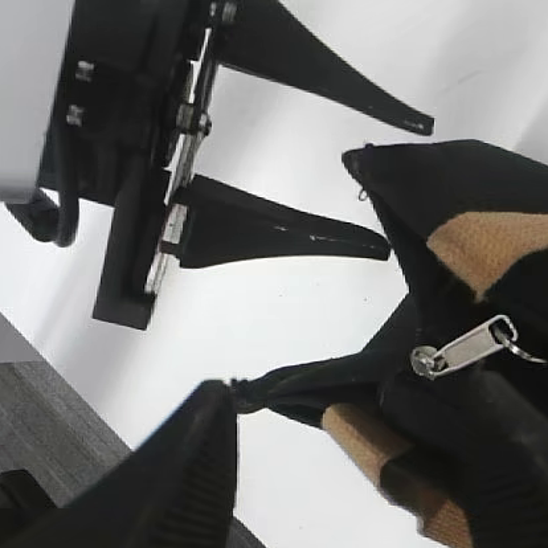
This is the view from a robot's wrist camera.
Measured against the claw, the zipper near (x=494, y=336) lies right.
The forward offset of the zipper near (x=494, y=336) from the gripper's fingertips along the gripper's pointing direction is 6cm.
